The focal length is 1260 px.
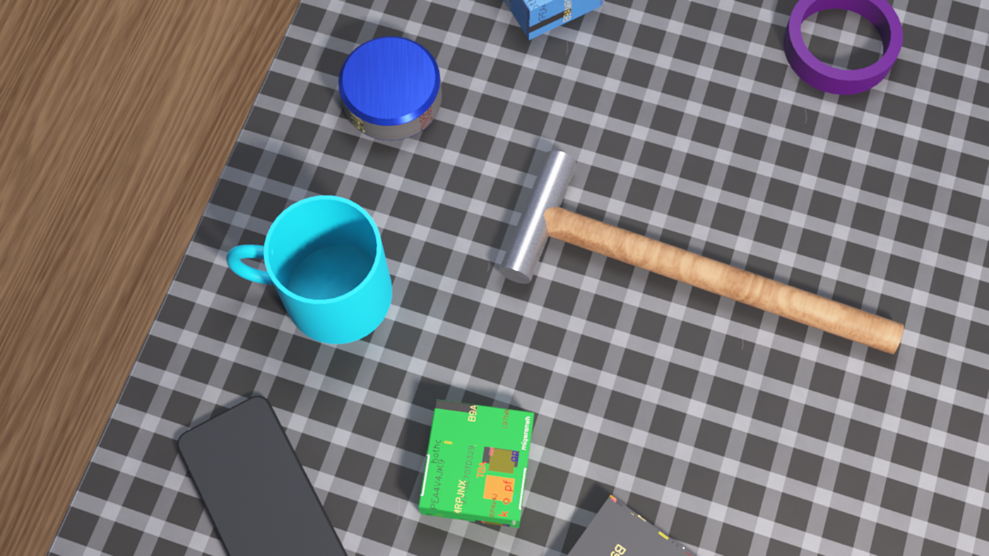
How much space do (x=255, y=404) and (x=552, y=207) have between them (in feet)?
0.924

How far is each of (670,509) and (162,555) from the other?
381 millimetres

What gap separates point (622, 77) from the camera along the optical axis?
3.560ft

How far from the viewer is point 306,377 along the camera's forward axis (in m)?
0.992

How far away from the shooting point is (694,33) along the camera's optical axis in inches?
43.31

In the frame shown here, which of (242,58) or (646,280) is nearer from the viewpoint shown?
(646,280)

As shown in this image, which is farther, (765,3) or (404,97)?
(765,3)

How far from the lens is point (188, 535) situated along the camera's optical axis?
37.34 inches

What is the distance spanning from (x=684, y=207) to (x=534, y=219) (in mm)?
129

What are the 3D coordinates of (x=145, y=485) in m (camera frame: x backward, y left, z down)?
(-0.963, 0.265, 0.158)

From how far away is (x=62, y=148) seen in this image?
1.922 meters

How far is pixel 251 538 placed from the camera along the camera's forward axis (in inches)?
36.96

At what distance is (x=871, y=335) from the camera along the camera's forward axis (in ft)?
3.200

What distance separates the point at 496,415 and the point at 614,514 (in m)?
0.113

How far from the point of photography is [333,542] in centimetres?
93.7

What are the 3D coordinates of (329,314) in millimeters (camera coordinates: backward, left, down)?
(-935, 122, 27)

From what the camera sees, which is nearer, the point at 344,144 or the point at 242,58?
the point at 344,144
